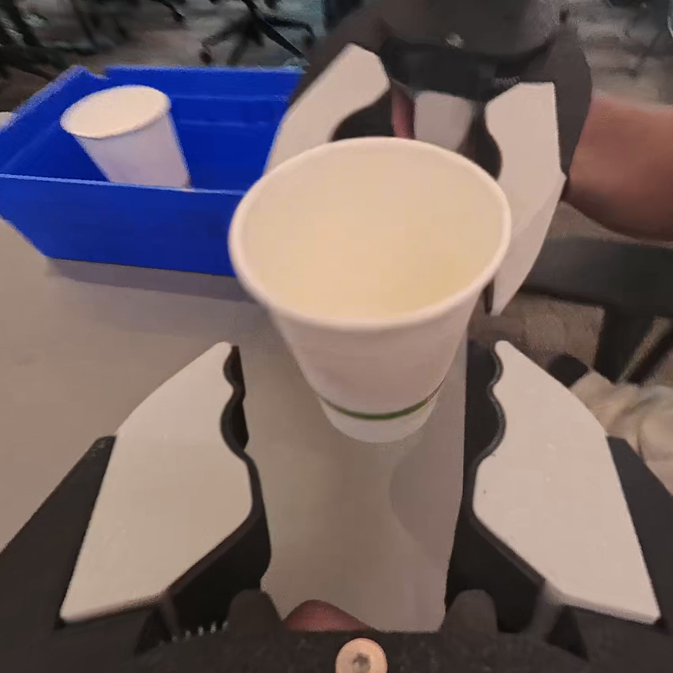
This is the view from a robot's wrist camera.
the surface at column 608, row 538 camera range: 6.1 centimetres
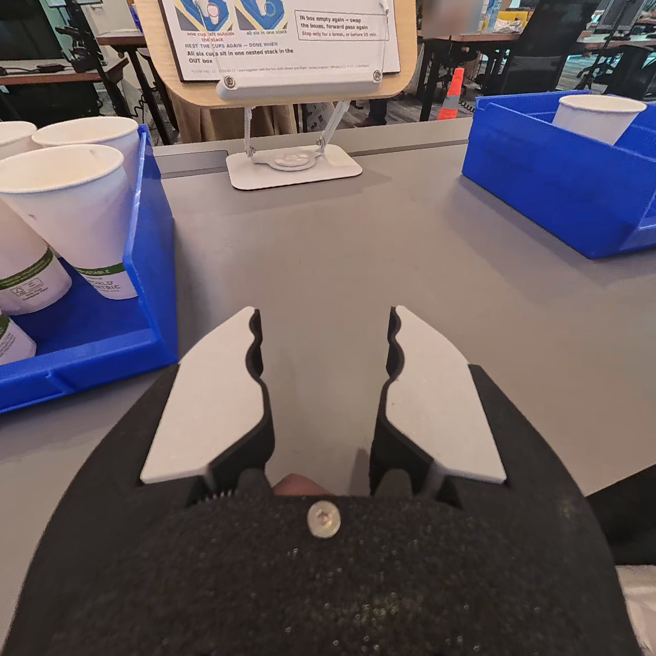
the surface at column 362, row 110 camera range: 362.3 centimetres
